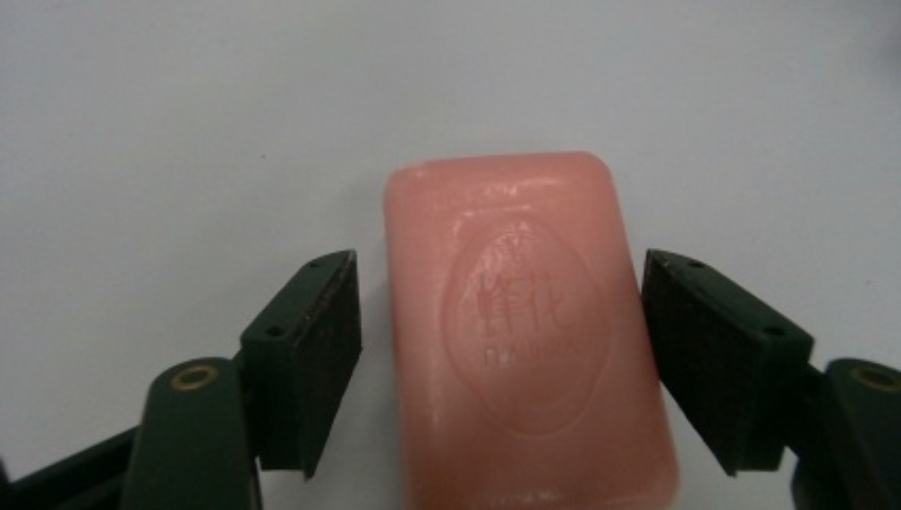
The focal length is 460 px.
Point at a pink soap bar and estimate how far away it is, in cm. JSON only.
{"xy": [536, 430], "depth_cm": 8.5}
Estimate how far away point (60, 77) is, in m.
0.135
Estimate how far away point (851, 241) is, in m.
0.130
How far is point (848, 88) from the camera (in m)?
0.146
